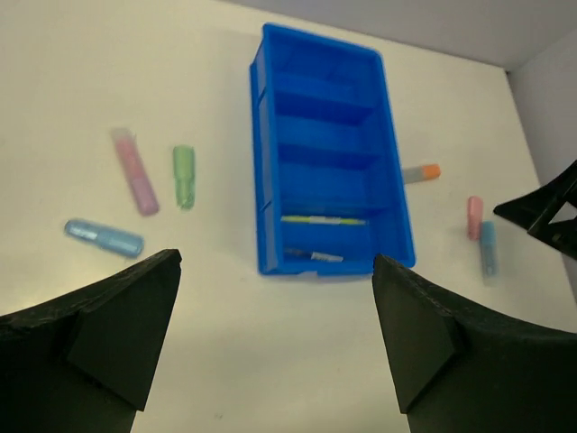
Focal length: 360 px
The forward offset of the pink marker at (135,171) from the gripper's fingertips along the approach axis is 240 millimetres.
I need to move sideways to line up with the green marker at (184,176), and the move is 132 millimetres left.
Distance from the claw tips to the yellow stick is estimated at 373 millimetres.
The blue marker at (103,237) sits 324 millimetres from the gripper's fingertips.
